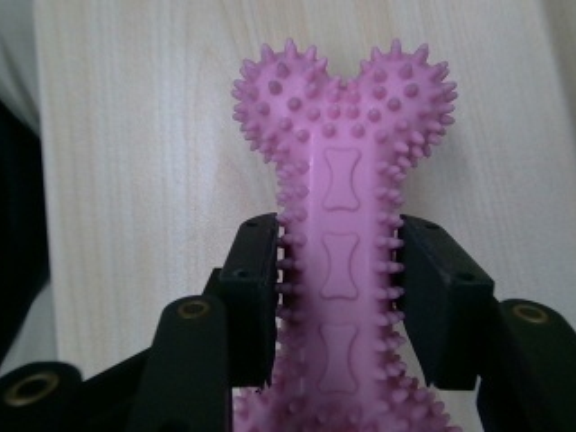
Prompt: What's the depth to the bone-shaped chew toy located at (x=341, y=243)?
Options: 7.6 cm | 13.3 cm
Response: 7.6 cm

Prompt: How do point (x=99, y=103) and point (x=440, y=206) compare, which is closer to the camera?
Options: point (x=440, y=206) | point (x=99, y=103)
Response: point (x=440, y=206)

Prompt: Please estimate how far the bone-shaped chew toy located at (x=341, y=243) lies from point (x=297, y=391).
Options: 0.9 cm | 0.5 cm | 2.9 cm | 1.6 cm
Response: 2.9 cm

Prompt: How far from the camera would you say point (x=297, y=391) is?
Options: 3.8 cm | 2.0 cm | 7.3 cm | 14.2 cm
Response: 7.3 cm

Prompt: Give me the depth of point (x=389, y=231).
Options: 38.0 cm | 3.6 cm | 7.9 cm | 17.3 cm
Response: 7.9 cm

